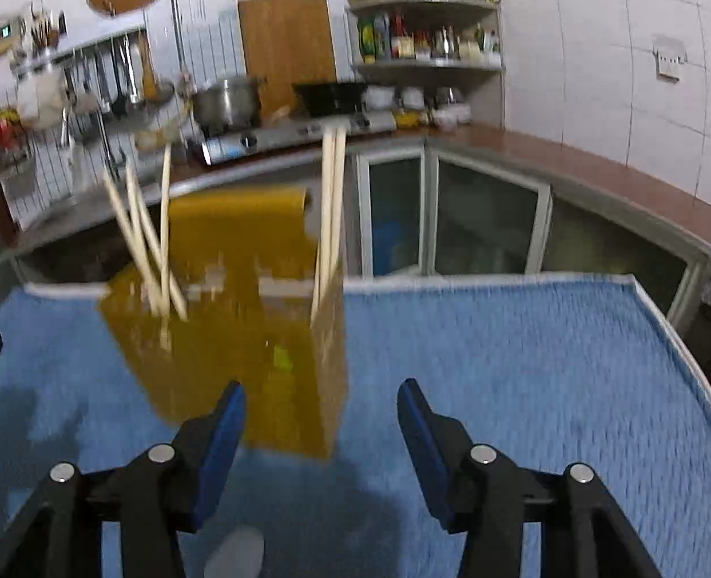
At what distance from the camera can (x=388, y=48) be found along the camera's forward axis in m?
1.380

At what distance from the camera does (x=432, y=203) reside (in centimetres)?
134.1

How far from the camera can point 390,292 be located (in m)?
0.396

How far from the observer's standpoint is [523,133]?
137.6 centimetres

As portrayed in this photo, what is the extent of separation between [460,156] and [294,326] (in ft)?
3.727

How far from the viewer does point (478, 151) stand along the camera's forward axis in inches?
40.98

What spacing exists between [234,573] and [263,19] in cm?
172.6

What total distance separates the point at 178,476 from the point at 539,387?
29.3 cm

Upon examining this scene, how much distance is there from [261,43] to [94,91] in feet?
2.442

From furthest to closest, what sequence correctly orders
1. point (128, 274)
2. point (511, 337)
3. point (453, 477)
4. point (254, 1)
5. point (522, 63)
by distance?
point (522, 63), point (254, 1), point (511, 337), point (128, 274), point (453, 477)

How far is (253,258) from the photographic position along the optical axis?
23.1 centimetres

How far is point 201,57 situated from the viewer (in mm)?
1144

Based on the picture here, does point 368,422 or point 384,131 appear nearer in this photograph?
point 368,422

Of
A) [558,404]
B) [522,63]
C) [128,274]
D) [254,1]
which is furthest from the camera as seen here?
[522,63]

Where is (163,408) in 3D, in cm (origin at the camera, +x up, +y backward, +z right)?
(-9.3, -23.1, -14.6)

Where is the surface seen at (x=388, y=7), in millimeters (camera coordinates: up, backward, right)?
(1304, -1252, 192)

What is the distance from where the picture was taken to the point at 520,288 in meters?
0.391

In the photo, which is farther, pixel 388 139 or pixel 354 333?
pixel 388 139

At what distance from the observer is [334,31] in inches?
54.04

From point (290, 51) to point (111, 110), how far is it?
0.816m

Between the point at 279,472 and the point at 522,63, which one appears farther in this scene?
the point at 522,63

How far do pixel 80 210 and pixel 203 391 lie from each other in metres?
1.039

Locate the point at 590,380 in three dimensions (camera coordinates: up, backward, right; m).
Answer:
(-0.083, -0.269, 0.223)
